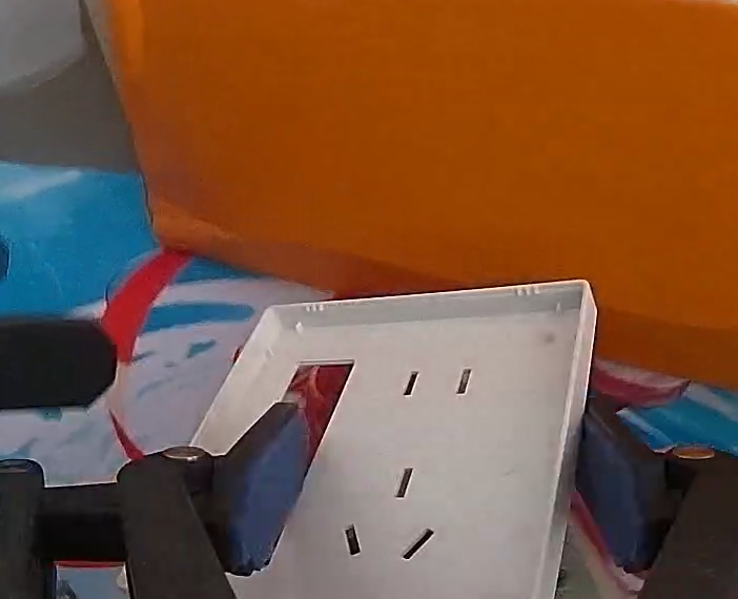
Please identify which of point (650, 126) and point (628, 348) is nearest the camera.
point (650, 126)
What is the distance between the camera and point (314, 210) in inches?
8.9
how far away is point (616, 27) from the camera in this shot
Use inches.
5.9
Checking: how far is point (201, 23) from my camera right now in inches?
8.1
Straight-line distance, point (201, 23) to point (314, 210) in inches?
2.5
